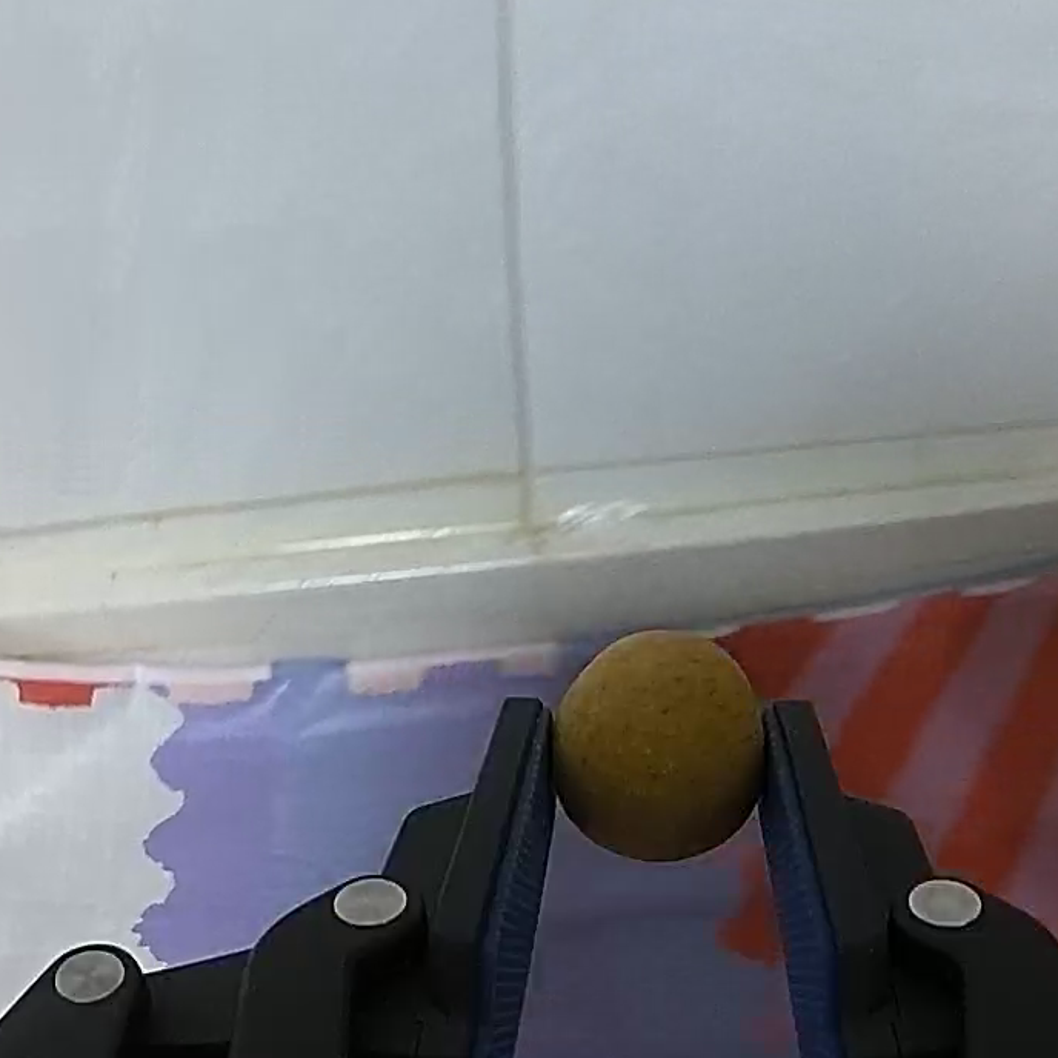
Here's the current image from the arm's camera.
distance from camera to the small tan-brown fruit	11cm.
